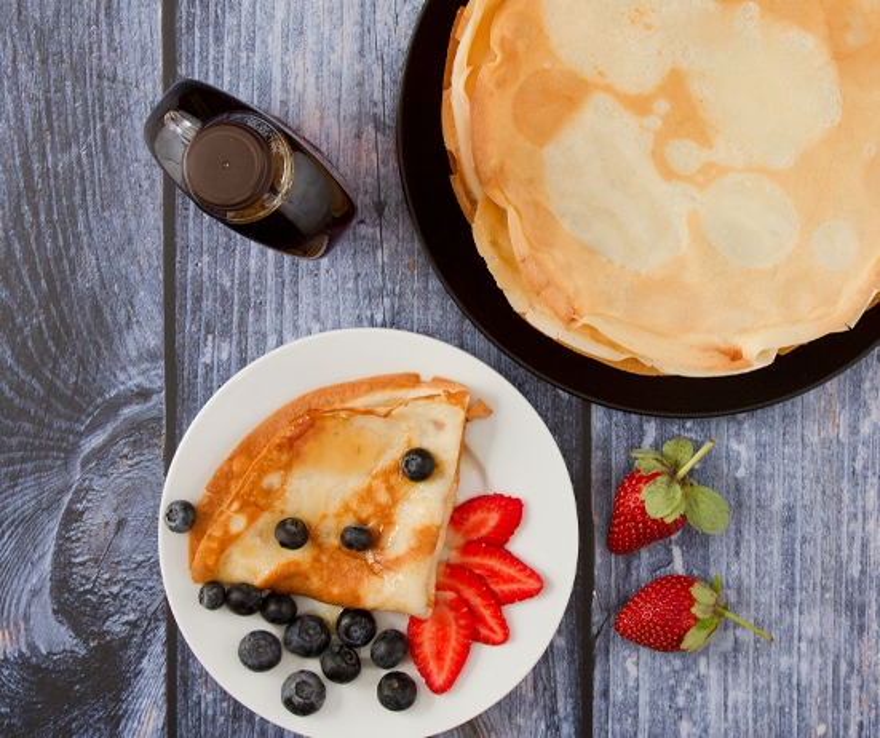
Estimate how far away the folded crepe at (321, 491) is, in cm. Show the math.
Edge pixels: (200, 500), (455, 498)
Actual size: about 10.8 cm
Apparent size = sqrt((455 - 200)^2 + (500 - 498)^2) = 255 px
Focal length: about 1790 px
Distance = focal length * actual size / apparent size = 1790 * 10.8 / 255 = 75.8 cm
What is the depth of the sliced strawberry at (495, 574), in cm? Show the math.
Edge pixels: (462, 545), (530, 598)
Actual size: about 3.6 cm
Apparent size = sqrt((530 - 462)^2 + (598 - 545)^2) = 86 px
Distance = focal length * actual size / apparent size = 1790 * 3.6 / 86 = 74.9 cm
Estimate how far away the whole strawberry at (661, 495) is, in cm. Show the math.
Edge pixels: (612, 507), (728, 507)
Actual size: about 4.9 cm
Apparent size = 728 - 612 = 116 px
Distance = focal length * actual size / apparent size = 1790 * 4.9 / 116 = 75.6 cm
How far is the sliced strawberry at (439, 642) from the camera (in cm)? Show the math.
Edge pixels: (439, 590), (439, 694)
Actual size: about 4.4 cm
Apparent size = 694 - 590 = 104 px
Distance = focal length * actual size / apparent size = 1790 * 4.4 / 104 = 75.7 cm
